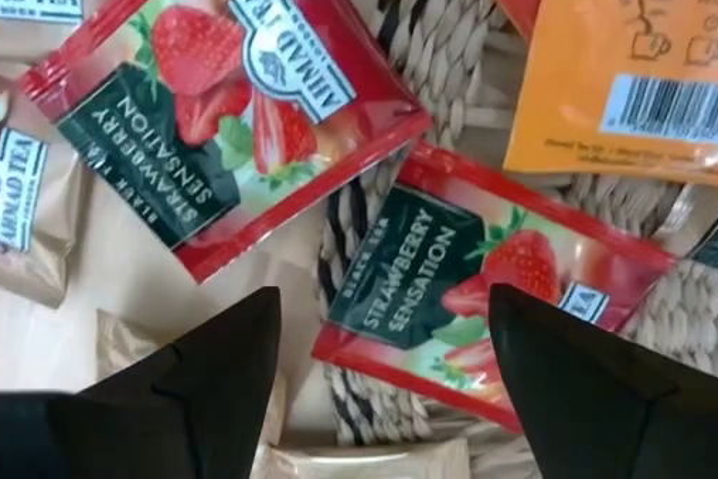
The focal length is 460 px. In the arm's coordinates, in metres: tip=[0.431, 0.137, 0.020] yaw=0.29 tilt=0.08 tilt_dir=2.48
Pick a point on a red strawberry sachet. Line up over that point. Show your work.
Red strawberry sachet: at (466, 233)
Where the gripper would land: (386, 288)
Offset right in the image ≈ 0.020 m
Offset up in the image ≈ 0.015 m
Image right, in the arm's axes = (cos(yaw), sin(yaw)) = (cos(0.29), sin(0.29)) = (0.958, 0.286)
Image up, in the arm's axes = (-sin(yaw), cos(yaw)) = (-0.286, 0.958)
Move = offset right · image right + offset up · image up = 0.020 · (0.958, 0.286) + 0.015 · (-0.286, 0.958) = (0.015, 0.020) m
Goal = tip + move = (0.431, 0.137) + (0.015, 0.020) = (0.446, 0.157) m
Distance to move = √(0.015² + 0.020²) = 0.025 m
Lined up before moving (within 0.02 m)? 0.025 ≥ 0.02, so no
